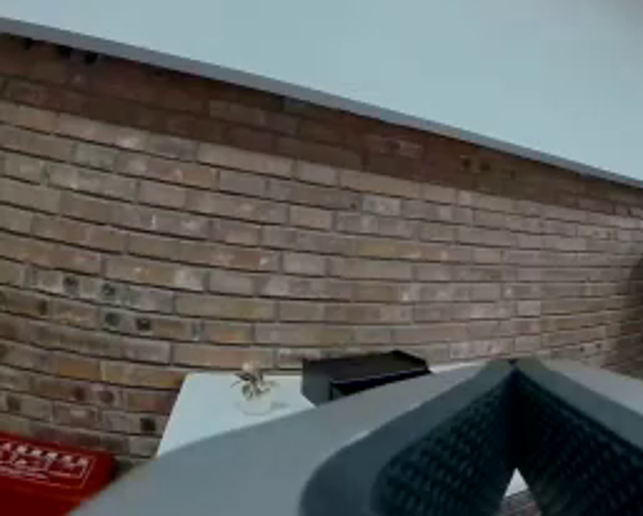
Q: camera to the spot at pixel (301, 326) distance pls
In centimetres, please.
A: Around 103.0 centimetres.
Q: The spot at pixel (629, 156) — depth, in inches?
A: Approximately 42.2 inches.
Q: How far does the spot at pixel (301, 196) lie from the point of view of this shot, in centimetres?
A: Looks like 102.1 centimetres.
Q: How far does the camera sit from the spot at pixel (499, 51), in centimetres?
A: Around 95.4 centimetres.
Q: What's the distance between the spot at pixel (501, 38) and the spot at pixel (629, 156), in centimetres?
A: The distance is about 72.1 centimetres.
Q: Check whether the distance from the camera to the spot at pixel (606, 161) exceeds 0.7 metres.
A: yes
